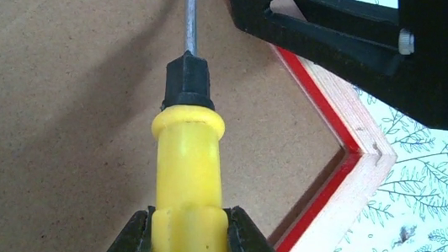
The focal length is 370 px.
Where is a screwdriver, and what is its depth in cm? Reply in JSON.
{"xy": [189, 222], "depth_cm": 7.7}
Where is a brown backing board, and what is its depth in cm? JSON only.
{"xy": [2, 19], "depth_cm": 11.0}
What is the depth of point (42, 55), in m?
0.113
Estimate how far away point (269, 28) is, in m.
0.130
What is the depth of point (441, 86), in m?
0.091
